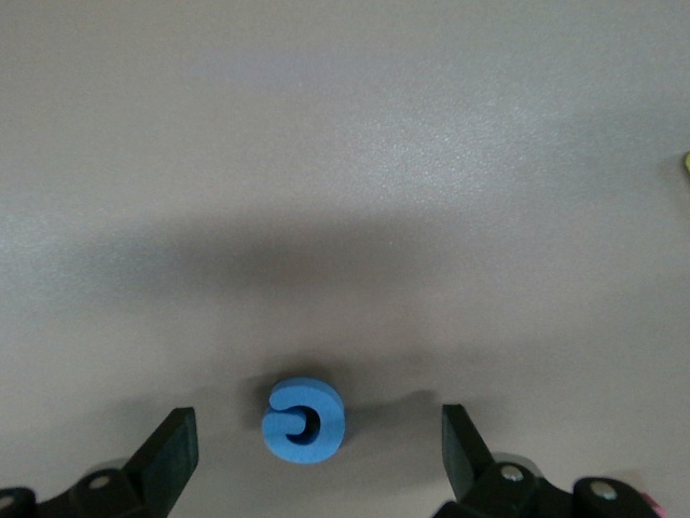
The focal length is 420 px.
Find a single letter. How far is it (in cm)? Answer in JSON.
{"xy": [304, 420], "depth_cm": 15.9}
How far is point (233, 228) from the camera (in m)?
0.156
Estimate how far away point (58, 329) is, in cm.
16.3
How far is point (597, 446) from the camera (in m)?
0.162
